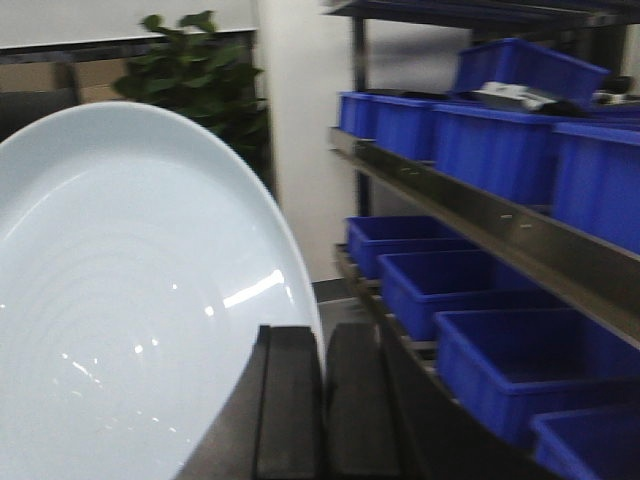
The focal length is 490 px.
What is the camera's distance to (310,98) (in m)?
2.145

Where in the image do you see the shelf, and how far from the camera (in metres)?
(480, 225), 0.957 metres

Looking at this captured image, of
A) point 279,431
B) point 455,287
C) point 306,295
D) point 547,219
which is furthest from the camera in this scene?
point 455,287

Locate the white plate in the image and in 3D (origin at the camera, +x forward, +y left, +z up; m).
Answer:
(131, 301), at (0.191, 0.073, -0.030)

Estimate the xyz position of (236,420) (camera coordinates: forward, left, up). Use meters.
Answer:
(0.078, 0.013, -0.031)

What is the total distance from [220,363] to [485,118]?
946mm

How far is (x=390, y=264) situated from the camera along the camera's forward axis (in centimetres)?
169.8

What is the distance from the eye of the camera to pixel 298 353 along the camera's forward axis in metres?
0.094

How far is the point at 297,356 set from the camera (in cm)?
9.3

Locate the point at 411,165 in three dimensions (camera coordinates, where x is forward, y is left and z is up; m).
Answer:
(1.304, -0.239, 0.150)

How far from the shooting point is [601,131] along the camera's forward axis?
70.3 centimetres

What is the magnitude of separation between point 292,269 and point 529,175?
0.867 metres

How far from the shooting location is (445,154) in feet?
3.953

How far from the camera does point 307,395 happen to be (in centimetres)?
8.4

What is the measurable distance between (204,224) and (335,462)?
0.131m

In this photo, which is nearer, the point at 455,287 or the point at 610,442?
the point at 610,442

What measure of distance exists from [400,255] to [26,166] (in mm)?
1616

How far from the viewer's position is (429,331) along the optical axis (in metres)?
1.455

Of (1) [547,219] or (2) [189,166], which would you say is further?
(1) [547,219]
